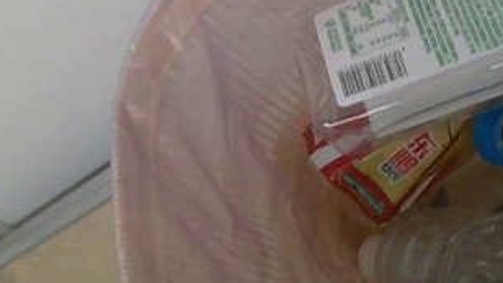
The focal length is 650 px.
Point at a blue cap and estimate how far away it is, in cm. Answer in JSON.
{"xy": [492, 125], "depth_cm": 27.9}
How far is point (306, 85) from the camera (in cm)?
30.3
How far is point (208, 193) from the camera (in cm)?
29.4
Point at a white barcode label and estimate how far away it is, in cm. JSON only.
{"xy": [379, 71], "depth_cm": 27.1}
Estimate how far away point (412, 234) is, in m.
0.31
